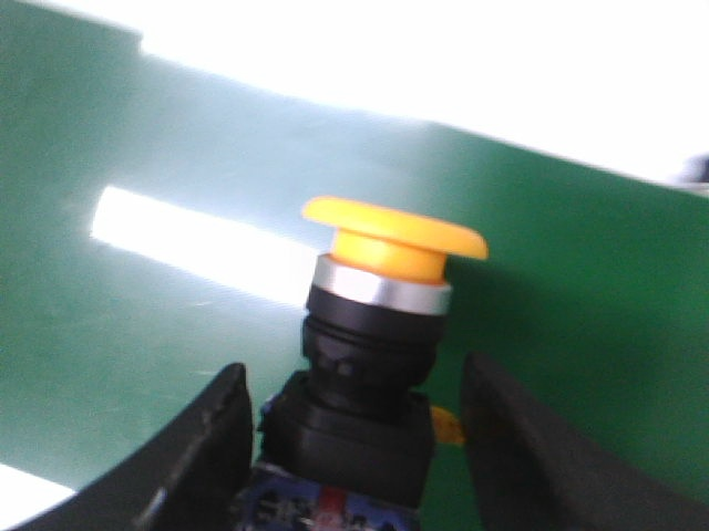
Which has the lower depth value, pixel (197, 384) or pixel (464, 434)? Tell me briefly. Of pixel (197, 384) and pixel (464, 434), the camera is closer to pixel (464, 434).
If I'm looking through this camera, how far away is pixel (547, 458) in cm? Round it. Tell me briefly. Looking through the camera, pixel (547, 458) is about 8 cm away.
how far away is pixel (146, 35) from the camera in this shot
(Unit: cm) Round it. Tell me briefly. The range from the camera to pixel (146, 35) is 19 cm.
